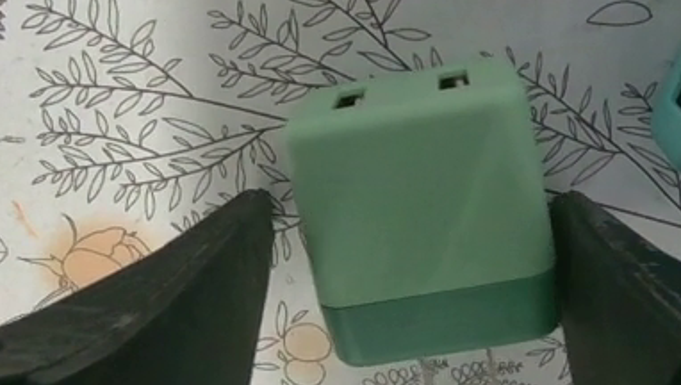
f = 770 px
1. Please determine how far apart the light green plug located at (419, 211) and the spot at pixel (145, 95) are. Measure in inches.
Approximately 2.3 in
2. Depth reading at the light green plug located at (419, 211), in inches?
Approximately 5.1 in
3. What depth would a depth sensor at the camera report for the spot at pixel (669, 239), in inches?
Approximately 5.9 in
